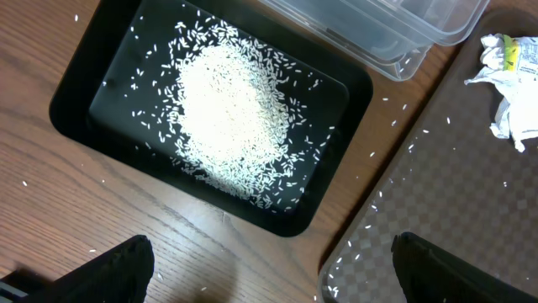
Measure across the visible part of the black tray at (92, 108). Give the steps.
Actual size ≈ 27.9 cm
Opposite edges: (83, 36), (341, 157)
Size in pixels = √((341 - 83)² + (157 - 36)²) = 285 px
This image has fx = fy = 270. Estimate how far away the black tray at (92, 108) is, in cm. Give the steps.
Depth = focal length · actual size / size in pixels = 270 · 27.9 / 285 = 26.4 cm
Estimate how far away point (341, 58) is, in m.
0.292
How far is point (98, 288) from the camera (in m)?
0.069
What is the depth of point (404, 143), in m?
0.314
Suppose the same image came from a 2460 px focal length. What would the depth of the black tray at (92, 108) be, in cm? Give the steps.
Depth = focal length · actual size / size in pixels = 2460 · 27.9 / 285 = 240.8 cm
